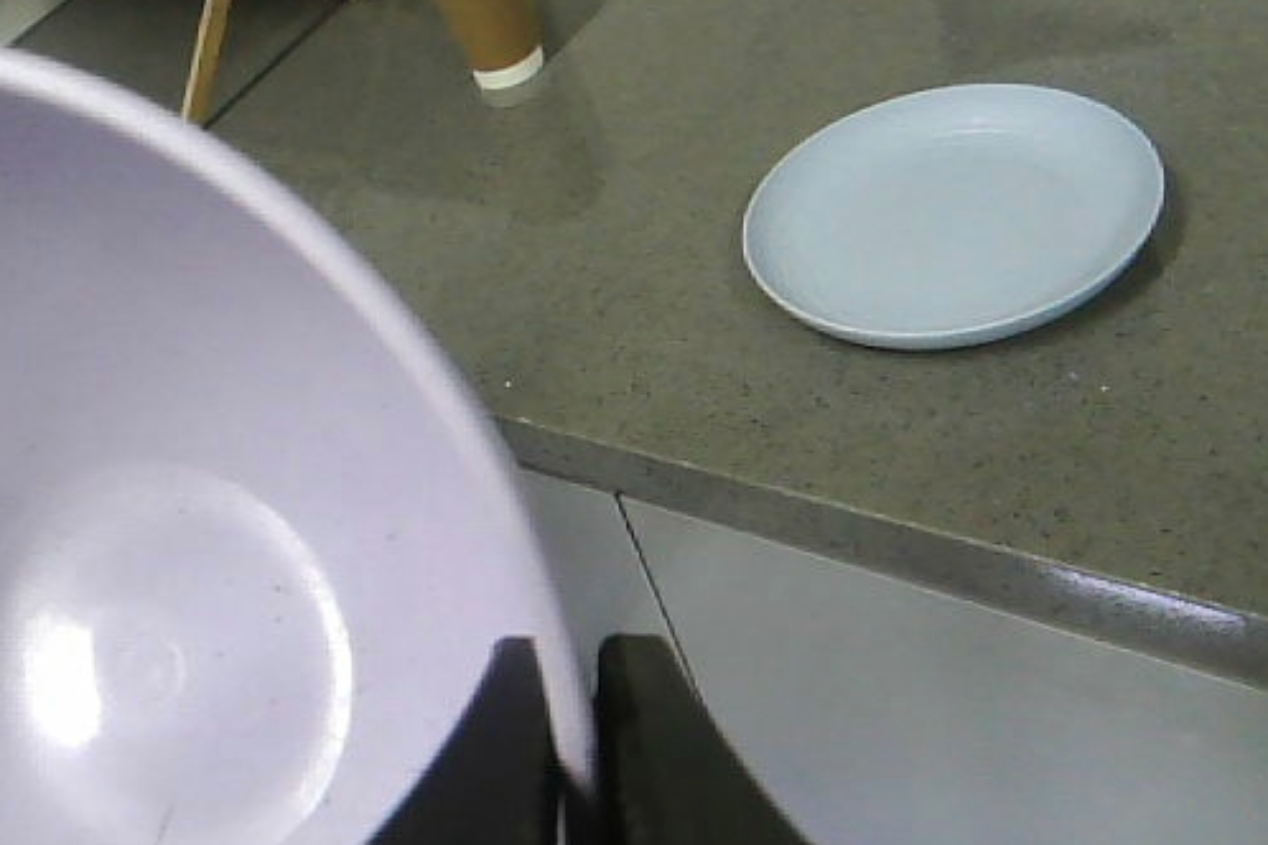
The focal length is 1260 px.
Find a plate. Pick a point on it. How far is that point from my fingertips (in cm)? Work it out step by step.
Where the fingertips would meet: pixel (588, 725), depth ≈ 12.0 cm
Plate: pixel (951, 217), depth ≈ 72.7 cm
Forward = object depth − fingertip depth = 72.7 − 12.0 = 60.7 cm
Right of the fingertips ≈ 20.9 cm
Down from the fingertips ≈ -14.2 cm
Straight-line distance = √(forward² + right² + down²) = √(60.7² + 20.9² + (-14.2)²) = 65.7 cm
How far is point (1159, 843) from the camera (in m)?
0.685
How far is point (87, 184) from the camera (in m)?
0.136
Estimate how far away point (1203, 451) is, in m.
0.571
